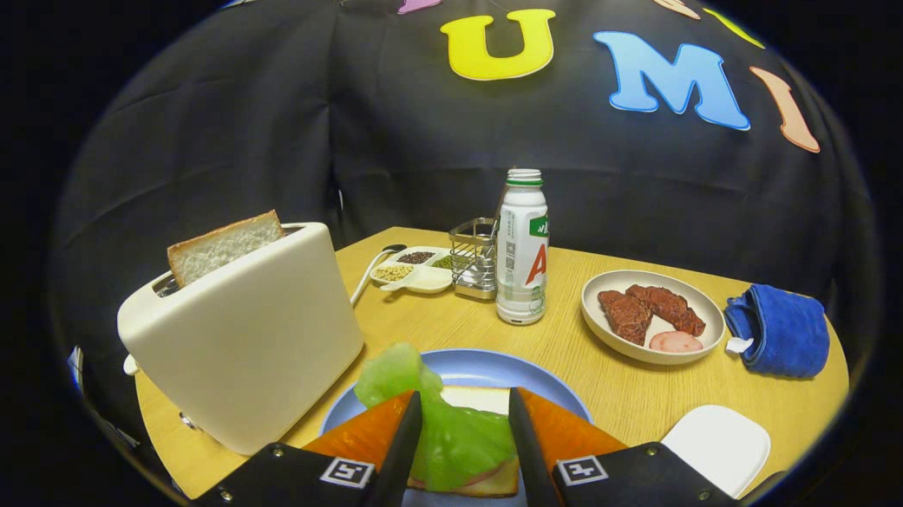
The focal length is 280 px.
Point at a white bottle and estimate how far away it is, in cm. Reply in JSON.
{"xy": [522, 250], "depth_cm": 31.3}
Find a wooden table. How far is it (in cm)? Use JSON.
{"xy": [595, 366], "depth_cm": 27.7}
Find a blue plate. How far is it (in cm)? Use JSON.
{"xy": [547, 389], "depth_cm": 22.2}
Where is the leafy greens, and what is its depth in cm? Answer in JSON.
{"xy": [442, 423], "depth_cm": 12.3}
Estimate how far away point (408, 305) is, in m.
0.423
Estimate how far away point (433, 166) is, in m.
0.720
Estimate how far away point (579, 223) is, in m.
0.629
